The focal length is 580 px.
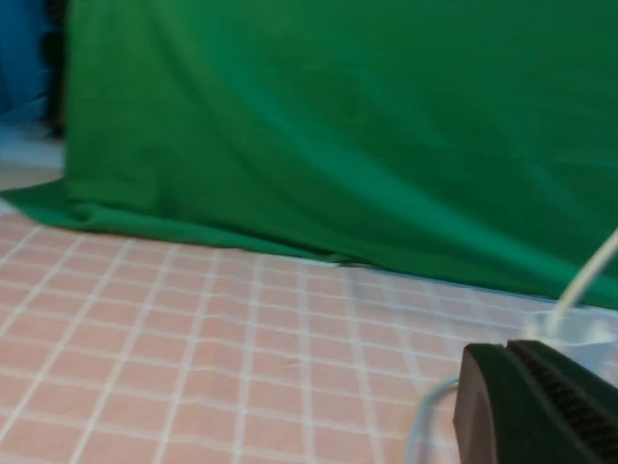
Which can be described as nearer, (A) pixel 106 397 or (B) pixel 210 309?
(A) pixel 106 397

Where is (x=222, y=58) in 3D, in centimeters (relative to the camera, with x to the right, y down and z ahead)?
(-8.8, -17.5, 58.8)

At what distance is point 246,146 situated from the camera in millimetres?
619

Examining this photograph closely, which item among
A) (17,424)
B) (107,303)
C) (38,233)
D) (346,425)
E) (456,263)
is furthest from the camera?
(456,263)

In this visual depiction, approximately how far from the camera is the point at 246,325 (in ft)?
1.69

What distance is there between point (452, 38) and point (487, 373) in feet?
1.77

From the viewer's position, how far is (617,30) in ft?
1.91

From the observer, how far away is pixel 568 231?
0.66m

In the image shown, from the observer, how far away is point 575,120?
617 millimetres

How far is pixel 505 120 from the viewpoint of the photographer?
617 mm

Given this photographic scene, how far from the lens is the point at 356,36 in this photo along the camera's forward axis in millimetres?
586

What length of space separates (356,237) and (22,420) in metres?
0.40

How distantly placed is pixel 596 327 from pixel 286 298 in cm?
26.8

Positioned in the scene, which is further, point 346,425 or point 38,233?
point 38,233

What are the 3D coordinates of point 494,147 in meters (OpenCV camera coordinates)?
(0.196, -0.089, 0.628)

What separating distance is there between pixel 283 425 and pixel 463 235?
0.34 meters

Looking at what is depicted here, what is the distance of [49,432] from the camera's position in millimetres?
357

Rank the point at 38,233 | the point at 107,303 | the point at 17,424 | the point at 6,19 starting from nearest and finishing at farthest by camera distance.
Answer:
1. the point at 17,424
2. the point at 107,303
3. the point at 38,233
4. the point at 6,19

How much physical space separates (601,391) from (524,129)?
56.8 centimetres

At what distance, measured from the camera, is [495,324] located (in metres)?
0.61

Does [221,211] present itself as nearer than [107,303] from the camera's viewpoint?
No

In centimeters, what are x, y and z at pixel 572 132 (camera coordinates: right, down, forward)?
(27.4, -10.4, 62.2)

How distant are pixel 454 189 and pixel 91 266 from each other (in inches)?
15.35
